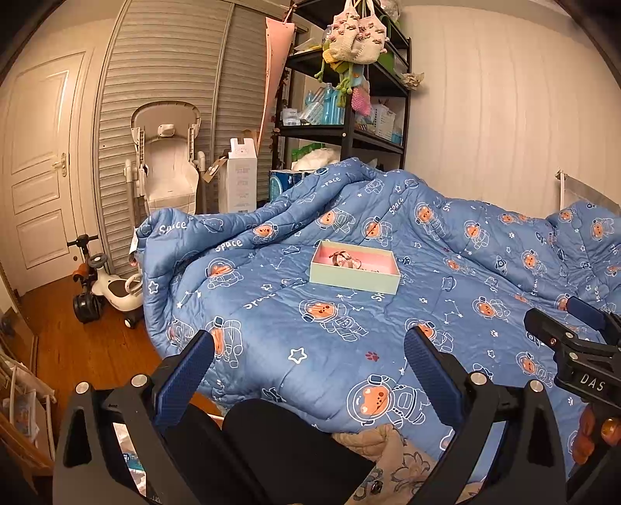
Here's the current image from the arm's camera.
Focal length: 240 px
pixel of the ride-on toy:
x=112, y=289
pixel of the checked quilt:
Checked quilt not found.
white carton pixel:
x=243, y=178
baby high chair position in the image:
x=164, y=162
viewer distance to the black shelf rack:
93.0 centimeters.
